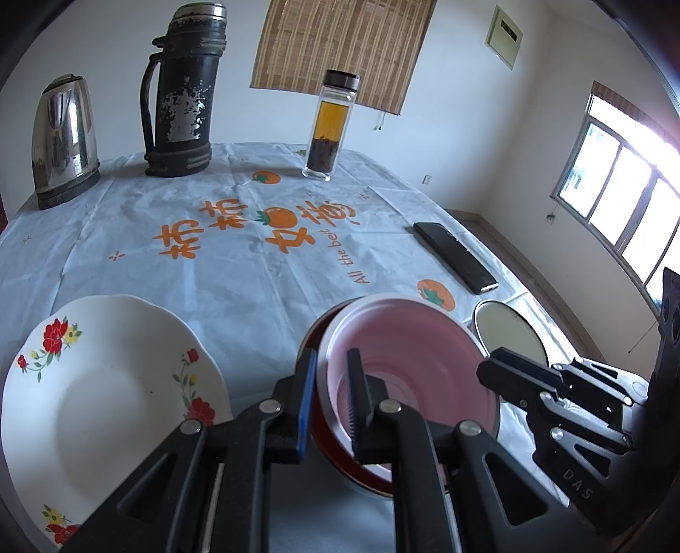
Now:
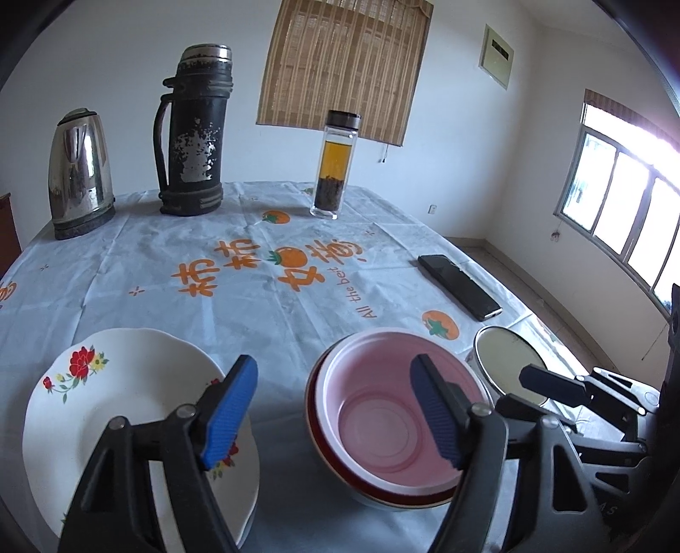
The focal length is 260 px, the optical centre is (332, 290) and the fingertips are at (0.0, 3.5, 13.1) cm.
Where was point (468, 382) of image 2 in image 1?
[475, 354]
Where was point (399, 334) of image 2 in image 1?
[406, 301]
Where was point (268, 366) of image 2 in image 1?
[253, 333]
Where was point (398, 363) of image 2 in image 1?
[404, 332]
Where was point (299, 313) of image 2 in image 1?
[287, 276]
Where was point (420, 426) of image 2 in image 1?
[423, 401]
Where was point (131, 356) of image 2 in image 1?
[106, 326]
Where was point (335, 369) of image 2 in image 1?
[339, 337]
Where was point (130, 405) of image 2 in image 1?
[105, 380]
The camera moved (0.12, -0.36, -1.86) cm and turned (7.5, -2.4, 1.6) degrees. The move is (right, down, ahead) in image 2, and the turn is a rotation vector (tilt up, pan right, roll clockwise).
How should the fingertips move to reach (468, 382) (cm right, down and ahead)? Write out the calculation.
Match in image 1: (475, 354)
Lens distortion: too large to triangulate
Estimated depth ≈ 15.7 cm
Right of the camera ≈ 9.6 cm
Down from the camera ≈ 6.4 cm
Offset = (right, down, depth) − fingertips = (9.6, 6.4, 15.7) − (0.0, 3.5, 13.1) = (9.6, 2.9, 2.6) cm
Between the fingers? no
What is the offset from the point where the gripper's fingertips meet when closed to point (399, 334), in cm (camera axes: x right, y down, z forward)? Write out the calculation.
Match in image 1: (406, 301)
Lens distortion: too large to triangulate
Estimated depth ≈ 17.9 cm
Right of the camera ≈ 4.8 cm
Down from the camera ≈ 3.1 cm
Offset = (right, down, depth) − fingertips = (4.8, 3.1, 17.9) − (0.0, 3.5, 13.1) = (4.8, -0.4, 4.8) cm
Between the fingers? no
